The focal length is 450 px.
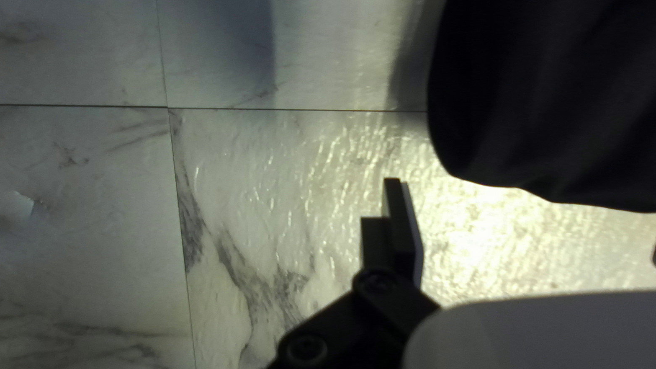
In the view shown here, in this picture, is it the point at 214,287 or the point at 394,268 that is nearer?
the point at 394,268

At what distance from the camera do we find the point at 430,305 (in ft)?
0.325

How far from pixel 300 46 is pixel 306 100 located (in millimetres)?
22

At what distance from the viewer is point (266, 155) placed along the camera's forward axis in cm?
20.0

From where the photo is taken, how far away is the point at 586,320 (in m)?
0.075

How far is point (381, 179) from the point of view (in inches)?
8.38

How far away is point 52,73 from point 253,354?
0.160m

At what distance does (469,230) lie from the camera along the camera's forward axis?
231mm

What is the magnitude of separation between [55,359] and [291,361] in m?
0.187

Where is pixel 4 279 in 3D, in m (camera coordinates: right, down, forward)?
(-0.141, 0.042, 0.205)

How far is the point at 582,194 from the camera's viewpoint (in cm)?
20.1

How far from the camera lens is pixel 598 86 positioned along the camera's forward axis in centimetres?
18.3

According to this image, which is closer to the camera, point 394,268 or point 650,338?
point 650,338

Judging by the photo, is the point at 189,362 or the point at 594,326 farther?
the point at 189,362

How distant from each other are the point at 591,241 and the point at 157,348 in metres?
0.236

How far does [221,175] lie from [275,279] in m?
0.060

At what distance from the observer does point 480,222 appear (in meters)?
0.230

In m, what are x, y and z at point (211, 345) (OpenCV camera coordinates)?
(-0.060, 0.083, 0.235)

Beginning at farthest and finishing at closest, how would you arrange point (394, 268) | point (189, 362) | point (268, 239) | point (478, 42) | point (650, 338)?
point (189, 362), point (268, 239), point (478, 42), point (394, 268), point (650, 338)

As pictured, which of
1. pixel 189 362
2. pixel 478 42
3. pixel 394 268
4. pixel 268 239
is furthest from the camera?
pixel 189 362

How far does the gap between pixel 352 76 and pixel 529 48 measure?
2.73 inches

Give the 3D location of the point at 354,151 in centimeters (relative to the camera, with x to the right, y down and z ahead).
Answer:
(1.2, -1.5, 20.6)

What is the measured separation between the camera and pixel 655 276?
26.2 cm
